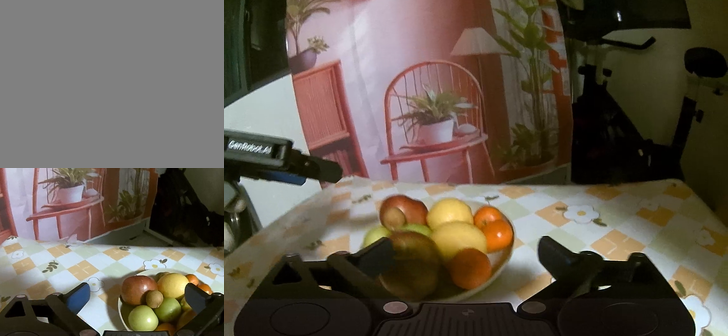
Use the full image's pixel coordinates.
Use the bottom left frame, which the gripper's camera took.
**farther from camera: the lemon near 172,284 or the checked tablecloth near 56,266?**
The checked tablecloth.

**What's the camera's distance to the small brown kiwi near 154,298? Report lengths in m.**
0.248 m.

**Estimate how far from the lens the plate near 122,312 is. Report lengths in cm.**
26.4 cm.

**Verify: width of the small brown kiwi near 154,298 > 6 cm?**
Nope.

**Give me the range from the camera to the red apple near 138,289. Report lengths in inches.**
10.4 in.

